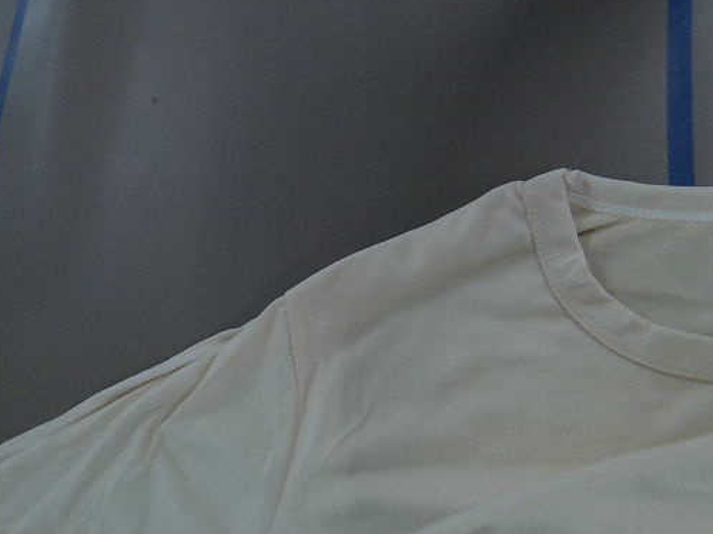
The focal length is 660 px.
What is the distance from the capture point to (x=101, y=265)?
0.366 m

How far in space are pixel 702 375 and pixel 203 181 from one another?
0.256m

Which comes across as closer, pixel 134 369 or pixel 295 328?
pixel 295 328

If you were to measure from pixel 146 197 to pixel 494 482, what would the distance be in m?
0.236

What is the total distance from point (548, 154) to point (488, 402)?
117 mm

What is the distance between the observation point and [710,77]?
0.294m

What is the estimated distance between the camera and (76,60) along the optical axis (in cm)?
40.9

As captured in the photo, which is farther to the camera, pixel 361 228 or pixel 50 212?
pixel 50 212

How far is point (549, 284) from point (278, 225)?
13.7 cm

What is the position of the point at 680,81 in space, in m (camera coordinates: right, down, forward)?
(0.145, -0.083, 0.298)

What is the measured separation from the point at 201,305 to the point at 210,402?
51mm

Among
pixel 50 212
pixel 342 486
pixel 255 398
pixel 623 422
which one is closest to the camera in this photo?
pixel 623 422

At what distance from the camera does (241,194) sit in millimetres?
350

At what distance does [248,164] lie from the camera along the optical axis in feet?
1.161

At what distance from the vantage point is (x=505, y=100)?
0.320 meters

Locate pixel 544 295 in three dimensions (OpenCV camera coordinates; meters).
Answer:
(0.082, 0.012, 0.293)

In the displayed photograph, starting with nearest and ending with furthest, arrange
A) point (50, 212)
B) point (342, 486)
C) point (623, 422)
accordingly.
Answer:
point (623, 422) < point (342, 486) < point (50, 212)

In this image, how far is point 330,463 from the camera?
0.987 feet

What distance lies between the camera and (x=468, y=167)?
31.7cm

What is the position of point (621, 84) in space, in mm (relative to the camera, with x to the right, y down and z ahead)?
(121, -84, 305)

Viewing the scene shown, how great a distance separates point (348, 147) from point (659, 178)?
0.146 meters

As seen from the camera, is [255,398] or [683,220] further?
[255,398]

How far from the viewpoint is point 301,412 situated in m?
0.311
